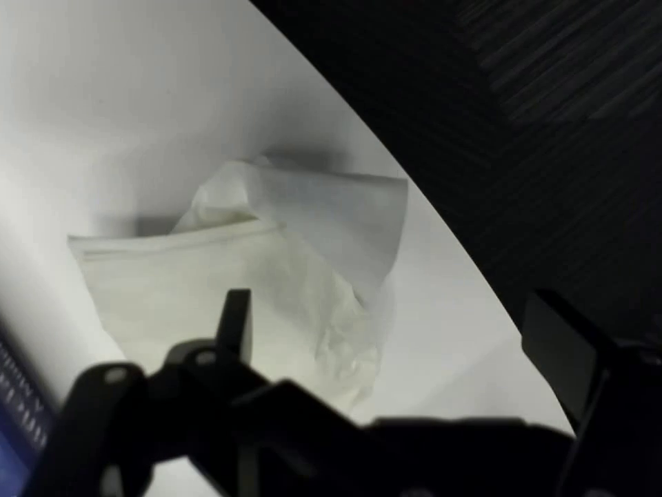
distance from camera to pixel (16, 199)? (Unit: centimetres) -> 21.3
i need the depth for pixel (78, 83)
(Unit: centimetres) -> 21.2
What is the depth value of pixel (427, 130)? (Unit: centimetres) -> 110.7
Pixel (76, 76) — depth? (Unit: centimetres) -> 21.1
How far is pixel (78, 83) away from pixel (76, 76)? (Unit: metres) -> 0.003
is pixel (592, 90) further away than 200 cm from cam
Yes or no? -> No
